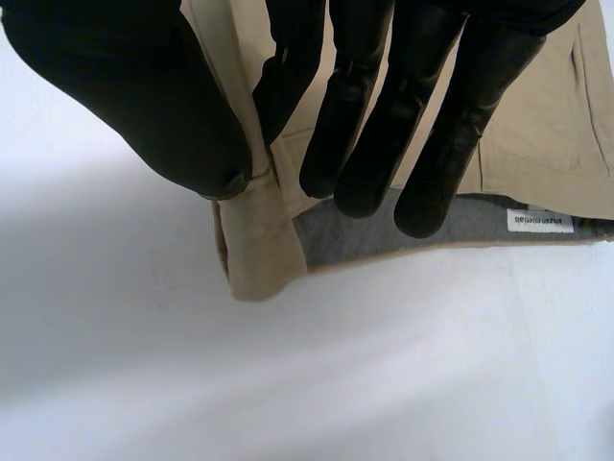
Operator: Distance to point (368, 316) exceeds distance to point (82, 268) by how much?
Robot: around 1.9 inches
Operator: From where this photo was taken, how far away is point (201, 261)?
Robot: around 7.9 inches
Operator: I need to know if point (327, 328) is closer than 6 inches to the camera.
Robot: no
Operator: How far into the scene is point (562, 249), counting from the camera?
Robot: around 11.6 inches
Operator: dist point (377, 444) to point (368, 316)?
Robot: around 3.0 inches
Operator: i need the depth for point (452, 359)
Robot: around 9.8 inches
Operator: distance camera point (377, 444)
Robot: around 8.9 inches
